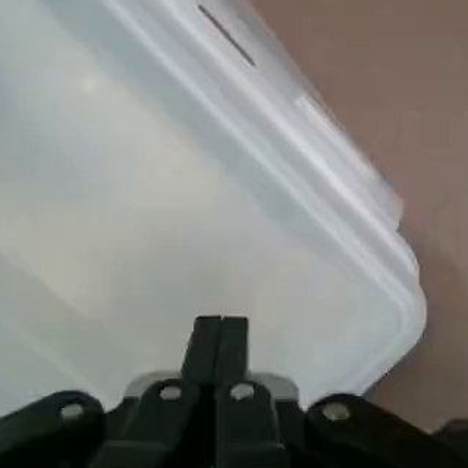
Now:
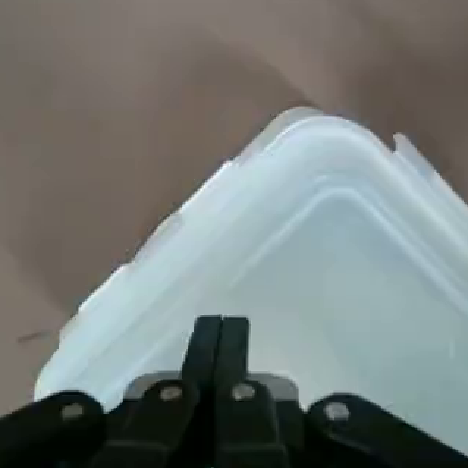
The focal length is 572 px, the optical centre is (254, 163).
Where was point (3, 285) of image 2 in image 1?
out of view
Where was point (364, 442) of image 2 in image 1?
on the gripper
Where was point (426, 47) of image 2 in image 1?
out of view
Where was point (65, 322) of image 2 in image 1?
out of view
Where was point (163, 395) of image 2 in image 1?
on the gripper
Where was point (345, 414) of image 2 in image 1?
on the gripper
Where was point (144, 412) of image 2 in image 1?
on the gripper
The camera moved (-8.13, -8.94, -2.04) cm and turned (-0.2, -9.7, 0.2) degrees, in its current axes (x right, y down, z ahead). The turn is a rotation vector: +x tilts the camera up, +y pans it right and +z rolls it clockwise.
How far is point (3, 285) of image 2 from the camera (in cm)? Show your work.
Same point in image 1: out of view, so can't triangulate
Depth by eye ≈ 30.3 cm
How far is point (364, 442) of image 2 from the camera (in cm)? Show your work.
Same point in image 1: it moves with the camera, so can't triangulate
Depth by eye ≈ 9.3 cm
